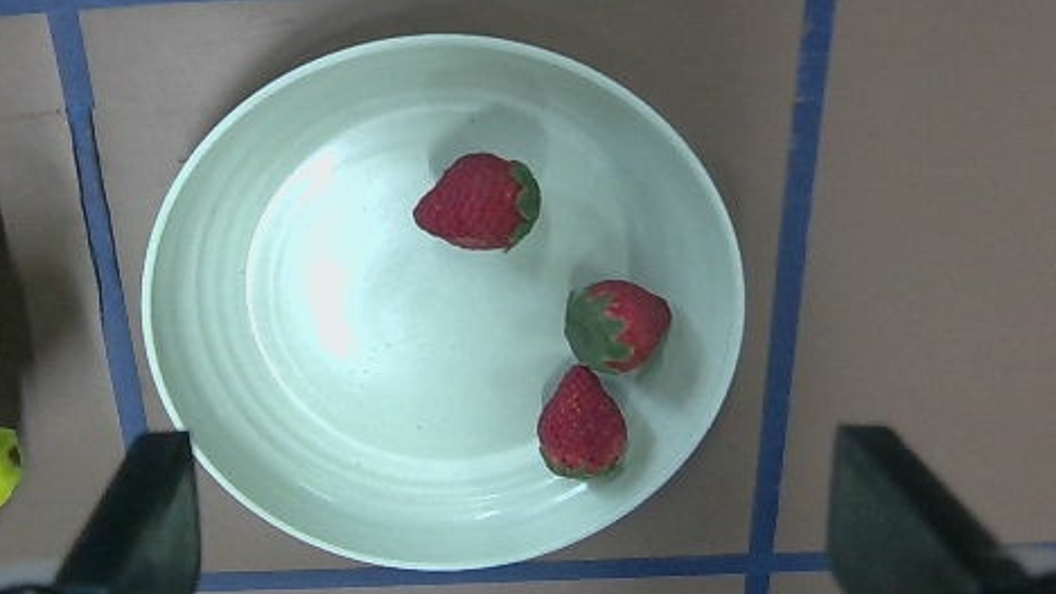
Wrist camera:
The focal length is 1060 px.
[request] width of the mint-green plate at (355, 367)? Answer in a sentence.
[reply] To fit around the mint-green plate at (355, 367), the fingers should spread 19.6 centimeters.
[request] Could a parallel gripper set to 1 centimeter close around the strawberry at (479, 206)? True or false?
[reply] false
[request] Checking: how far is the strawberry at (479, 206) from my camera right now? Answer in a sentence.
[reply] From the viewpoint of this photo, the strawberry at (479, 206) is 31.4 centimeters away.
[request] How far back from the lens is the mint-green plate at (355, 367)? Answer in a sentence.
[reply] The depth of the mint-green plate at (355, 367) is 37.3 centimeters.
